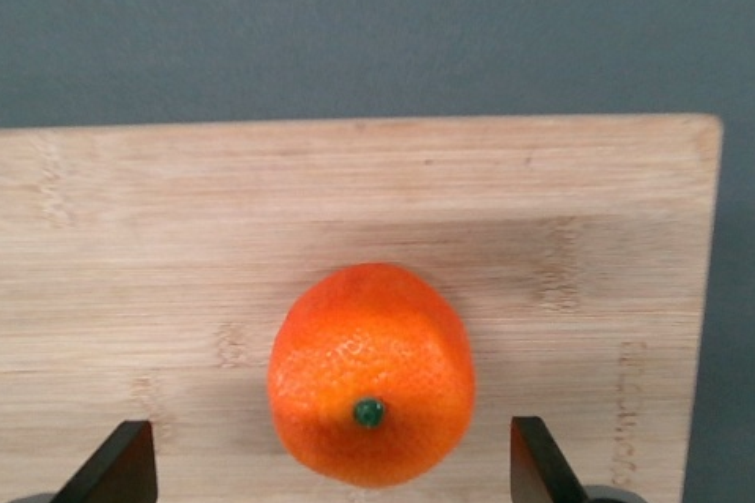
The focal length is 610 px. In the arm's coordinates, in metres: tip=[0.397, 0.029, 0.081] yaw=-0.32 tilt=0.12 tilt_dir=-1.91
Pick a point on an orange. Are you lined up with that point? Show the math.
Orange: at (371, 371)
Spot straight below the gripper: (338, 428)
Error right in the picture ≈ 0.010 m
Error up in the picture ≈ 0.018 m
Picture right, in the arm's axes = (cos(yaw), sin(yaw)) = (cos(-0.32), sin(-0.32)) = (0.949, -0.315)
Picture up, in the arm's axes = (-sin(yaw), cos(yaw)) = (0.315, 0.949)
Move = error right × picture right + error up × picture up = 0.010 × (0.949, -0.315) + 0.018 × (0.315, 0.949) = (0.015, 0.014) m
Target = tip + move = (0.397, 0.029) + (0.015, 0.014) = (0.412, 0.043) m
Distance to move = √(0.015² + 0.014²) = 0.021 m
Lined up (within 0.02 m)? 0.021 ≥ 0.02, so no
